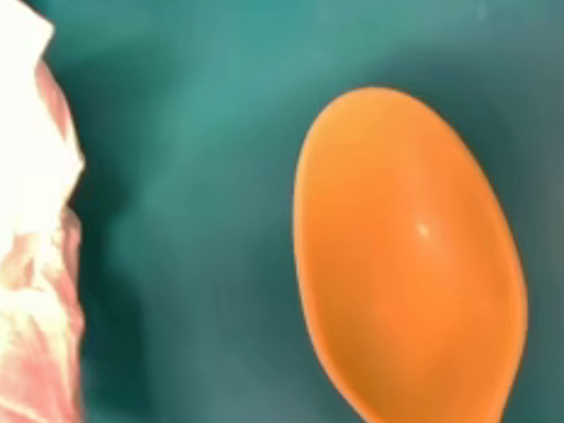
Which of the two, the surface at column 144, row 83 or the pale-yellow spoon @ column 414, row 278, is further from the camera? the surface at column 144, row 83
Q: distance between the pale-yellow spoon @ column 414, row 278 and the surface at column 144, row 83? 2.2 in
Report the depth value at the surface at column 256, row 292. 5.2 in
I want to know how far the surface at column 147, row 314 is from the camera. 5.4 in
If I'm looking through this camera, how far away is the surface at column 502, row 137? 4.9 in
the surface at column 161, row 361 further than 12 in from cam no
